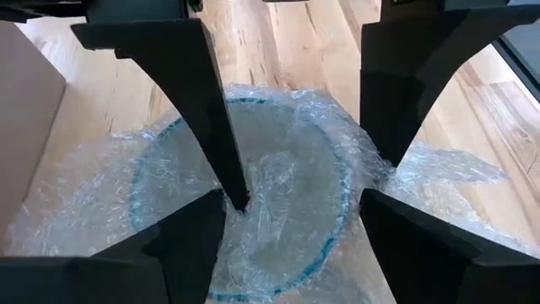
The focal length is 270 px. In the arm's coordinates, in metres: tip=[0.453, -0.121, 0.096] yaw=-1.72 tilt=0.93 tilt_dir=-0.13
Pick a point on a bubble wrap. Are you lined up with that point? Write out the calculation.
Bubble wrap: pixel (299, 258)
Going straight down, the gripper lands at: (296, 211)
Gap right in the image ≈ 0.000 m
Gap up in the image ≈ -0.019 m
Image right, in the arm's axes = (cos(yaw), sin(yaw)) = (cos(-1.72), sin(-1.72)) = (-0.149, -0.989)
Image up, in the arm's axes = (-sin(yaw), cos(yaw)) = (0.989, -0.149)
Move = gap right * image right + gap up * image up = 0.000 * (-0.149, -0.989) + (-0.019) * (0.989, -0.149) = (-0.019, 0.003) m
Target = tip + move = (0.453, -0.121) + (-0.019, 0.003) = (0.434, -0.118) m
Length of the move = sqrt((-0.019)^2 + 0.003^2) = 0.019 m
Lined up (within 0.02 m)? 0.019 < 0.02, so yes
